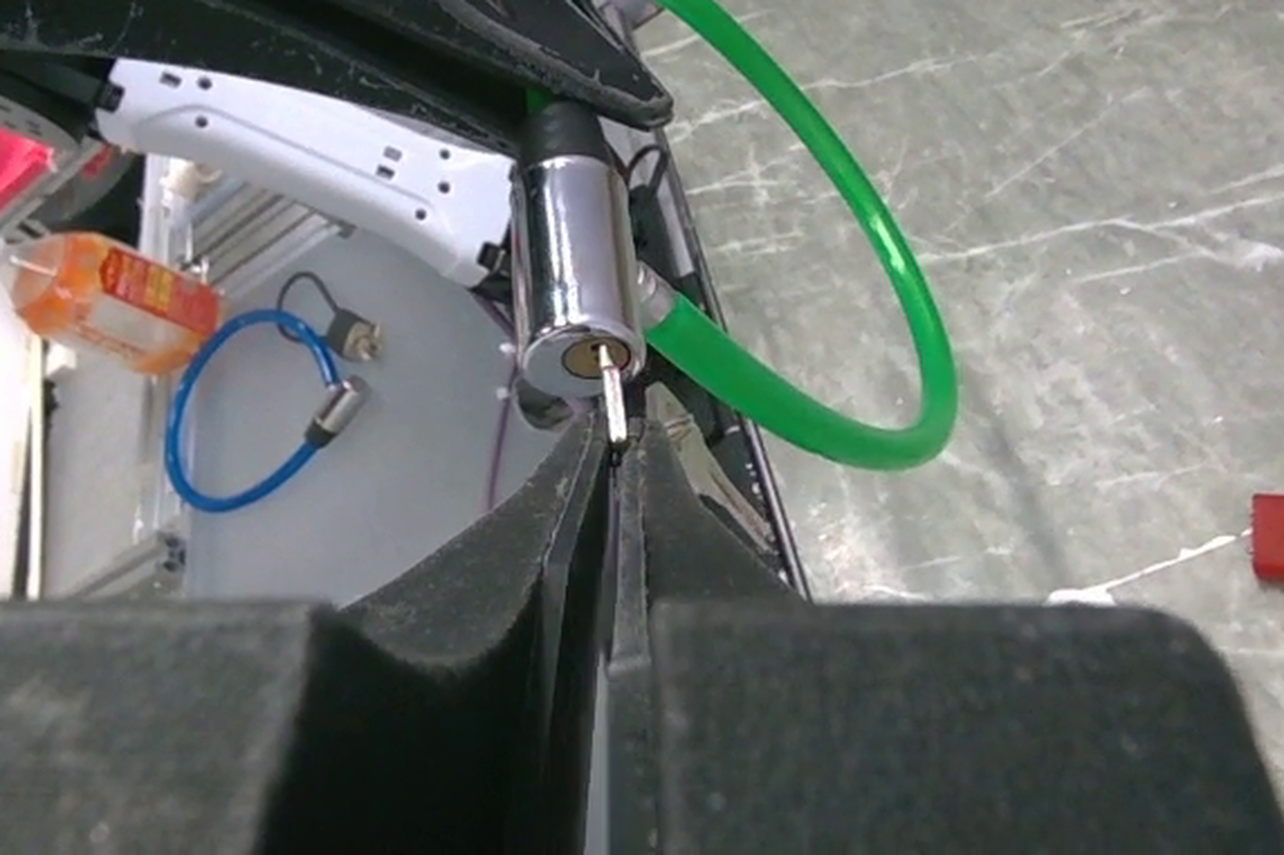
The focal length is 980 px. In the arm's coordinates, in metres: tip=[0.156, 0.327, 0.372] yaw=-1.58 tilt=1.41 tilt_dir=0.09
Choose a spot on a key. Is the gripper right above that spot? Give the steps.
Key: at (613, 409)
Spot straight below the gripper: (1101, 702)
Offset right in the image ~ 0.003 m
Offset up in the image ~ 0.002 m
Image right, in the arm's axes = (cos(yaw), sin(yaw)) = (cos(-1.58), sin(-1.58)) = (-0.009, -1.000)
Image up, in the arm's axes = (-sin(yaw), cos(yaw)) = (1.000, -0.009)
Move = offset right * image right + offset up * image up = 0.003 * (-0.009, -1.000) + 0.002 * (1.000, -0.009) = (0.002, -0.003) m
Goal = tip + move = (0.156, 0.327) + (0.002, -0.003) = (0.158, 0.324) m
Distance to move = sqrt(0.002**2 + (-0.003)**2) = 0.004 m
Lined up (within 0.02 m)? 0.004 < 0.02, so yes
